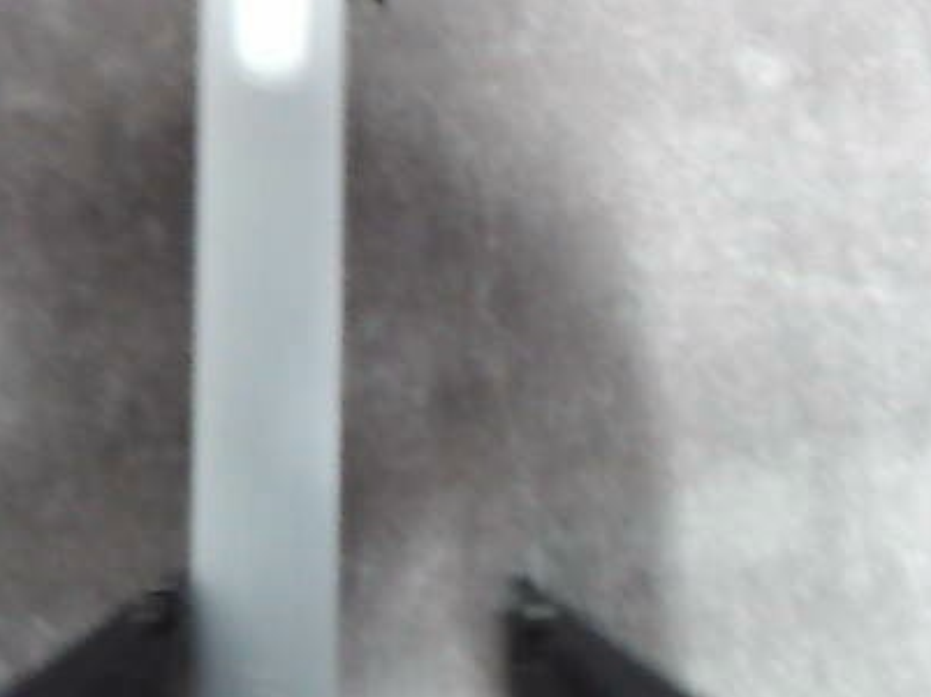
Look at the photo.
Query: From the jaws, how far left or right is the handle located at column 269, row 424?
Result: 0.9 cm left.
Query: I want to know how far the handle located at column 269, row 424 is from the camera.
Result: Approximately 12.4 cm.
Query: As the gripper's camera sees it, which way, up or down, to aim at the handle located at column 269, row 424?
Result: Up.
